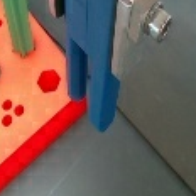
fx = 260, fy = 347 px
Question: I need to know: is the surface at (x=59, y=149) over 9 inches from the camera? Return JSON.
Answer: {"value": true}

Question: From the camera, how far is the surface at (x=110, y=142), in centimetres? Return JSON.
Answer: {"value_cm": 41.7}

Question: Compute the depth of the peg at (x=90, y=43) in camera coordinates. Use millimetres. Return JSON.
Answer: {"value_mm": 138}

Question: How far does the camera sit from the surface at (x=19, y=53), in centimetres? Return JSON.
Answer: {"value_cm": 42.2}

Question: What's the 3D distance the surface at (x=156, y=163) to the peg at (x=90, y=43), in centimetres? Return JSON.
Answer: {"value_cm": 29.8}

